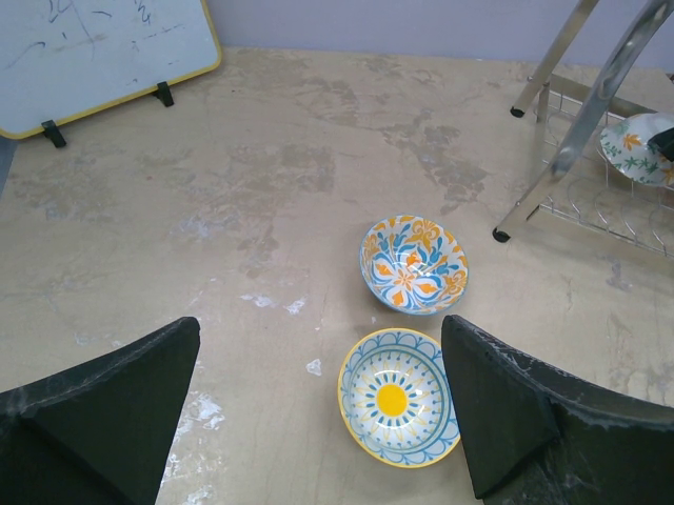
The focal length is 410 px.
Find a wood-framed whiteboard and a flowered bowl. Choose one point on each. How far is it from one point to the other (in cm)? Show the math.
Wood-framed whiteboard: at (78, 58), depth ≈ 48.7 cm
Flowered bowl: at (413, 262), depth ≈ 49.0 cm
Gap in the image plane ≈ 47.2 cm
Depth gap = 49.0 − 48.7 = 0.3 cm
Total distance = √(gap in the image plane² + depth gap²) = √(47.2² + 0.3²) = 47.2 cm
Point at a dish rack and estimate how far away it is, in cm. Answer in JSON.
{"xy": [576, 188], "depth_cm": 61.0}
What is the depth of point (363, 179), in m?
0.555
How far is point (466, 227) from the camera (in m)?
0.542
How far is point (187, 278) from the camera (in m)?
0.449
